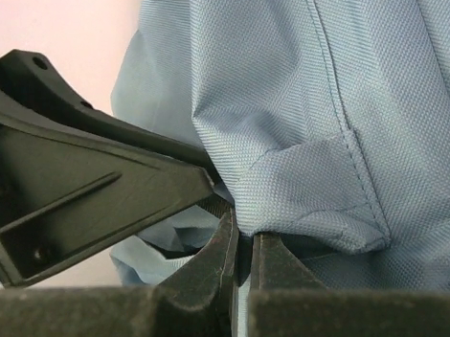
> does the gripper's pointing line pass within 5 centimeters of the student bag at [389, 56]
no
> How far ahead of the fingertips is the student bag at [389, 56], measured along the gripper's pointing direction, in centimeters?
approximately 2 centimeters
